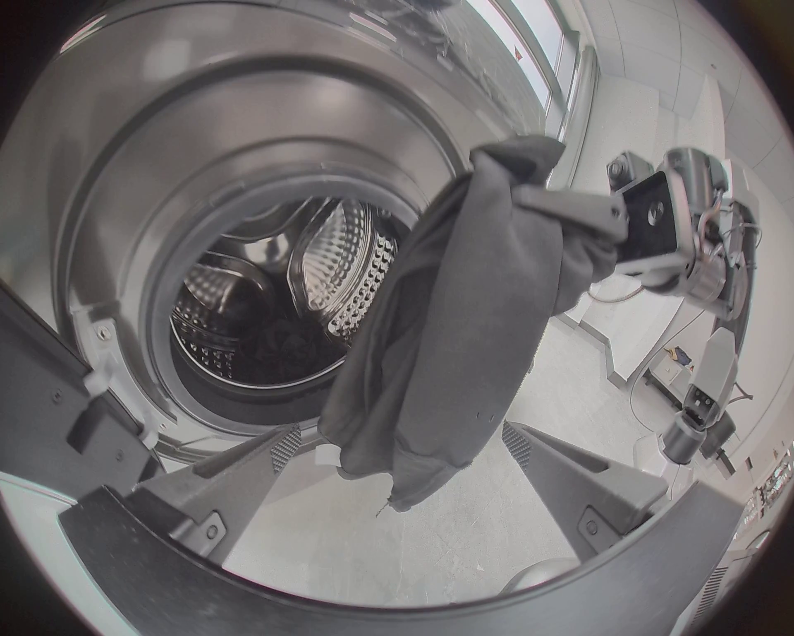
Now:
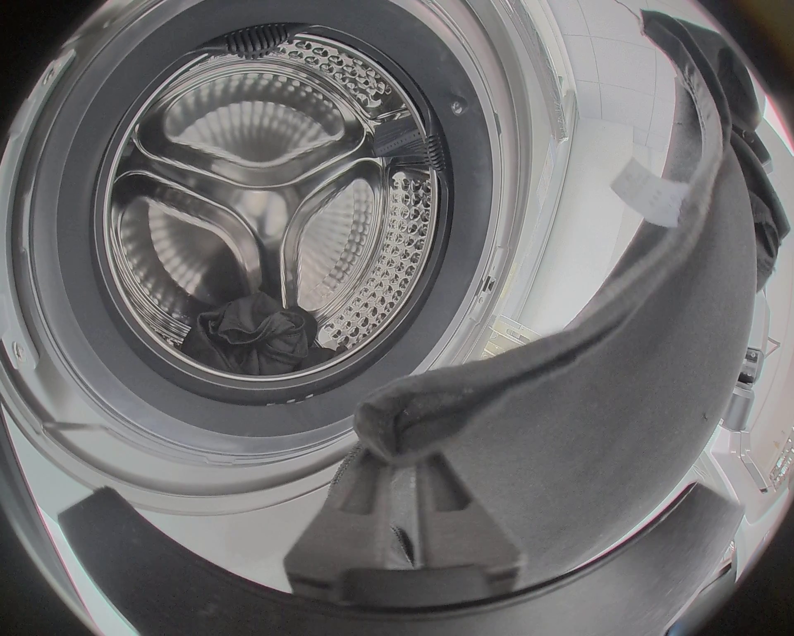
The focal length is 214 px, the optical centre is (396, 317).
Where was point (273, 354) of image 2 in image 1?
[293, 361]
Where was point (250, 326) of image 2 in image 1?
[275, 349]
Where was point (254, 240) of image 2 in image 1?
[266, 272]
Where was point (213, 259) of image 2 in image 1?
[237, 290]
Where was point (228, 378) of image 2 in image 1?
[264, 389]
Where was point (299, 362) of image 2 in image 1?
[311, 363]
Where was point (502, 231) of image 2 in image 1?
hidden
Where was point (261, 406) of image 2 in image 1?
[289, 403]
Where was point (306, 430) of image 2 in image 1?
[314, 416]
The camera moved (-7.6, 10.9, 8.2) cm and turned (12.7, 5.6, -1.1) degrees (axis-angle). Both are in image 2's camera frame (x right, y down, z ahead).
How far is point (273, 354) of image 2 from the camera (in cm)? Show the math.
Match in image 1: (293, 361)
Lens distortion: too large to triangulate
Depth ~ 24.3 cm
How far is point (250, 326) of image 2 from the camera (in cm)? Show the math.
Match in image 1: (275, 349)
Lens distortion: too large to triangulate
Depth ~ 21.4 cm
